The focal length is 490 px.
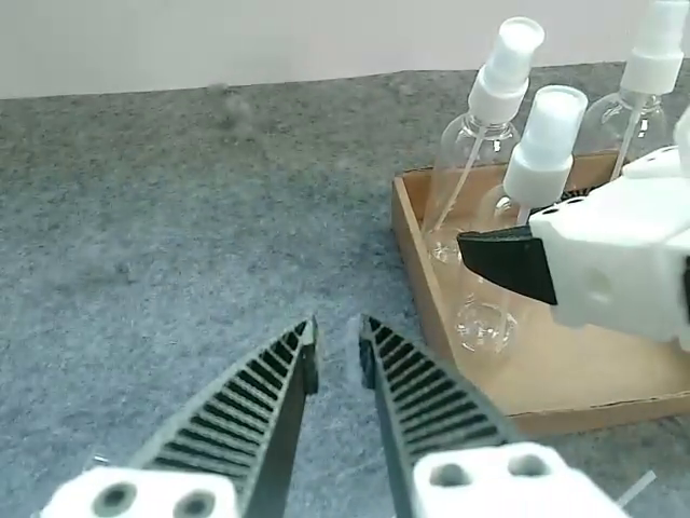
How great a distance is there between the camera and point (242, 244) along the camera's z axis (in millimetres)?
307

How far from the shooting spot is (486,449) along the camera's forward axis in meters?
0.080

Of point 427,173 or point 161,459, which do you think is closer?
point 161,459

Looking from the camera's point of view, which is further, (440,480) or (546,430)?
(546,430)

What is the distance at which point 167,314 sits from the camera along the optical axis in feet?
0.897

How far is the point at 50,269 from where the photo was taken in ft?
0.959

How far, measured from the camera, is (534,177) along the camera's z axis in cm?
18.1

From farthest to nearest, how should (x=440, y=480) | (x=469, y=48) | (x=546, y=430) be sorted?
(x=469, y=48), (x=546, y=430), (x=440, y=480)

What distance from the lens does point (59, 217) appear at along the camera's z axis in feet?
1.046

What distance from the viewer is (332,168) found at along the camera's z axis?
1.158ft

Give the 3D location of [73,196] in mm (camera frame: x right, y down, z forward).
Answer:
(-182, -41, 330)

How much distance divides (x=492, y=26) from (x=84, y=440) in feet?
1.372

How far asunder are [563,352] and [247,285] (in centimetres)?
17.9

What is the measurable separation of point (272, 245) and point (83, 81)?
0.769 feet

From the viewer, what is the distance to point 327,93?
0.413m

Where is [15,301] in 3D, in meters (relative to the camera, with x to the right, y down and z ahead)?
(-0.187, 0.025, 0.278)

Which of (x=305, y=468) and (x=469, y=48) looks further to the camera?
(x=469, y=48)

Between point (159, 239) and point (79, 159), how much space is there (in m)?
0.107

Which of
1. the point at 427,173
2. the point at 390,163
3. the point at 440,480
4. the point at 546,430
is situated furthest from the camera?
the point at 390,163

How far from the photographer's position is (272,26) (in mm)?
388

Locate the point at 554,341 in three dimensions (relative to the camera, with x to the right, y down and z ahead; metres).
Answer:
(0.114, 0.045, 0.265)

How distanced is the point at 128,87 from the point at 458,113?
27.4cm

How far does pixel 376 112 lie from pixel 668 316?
306mm
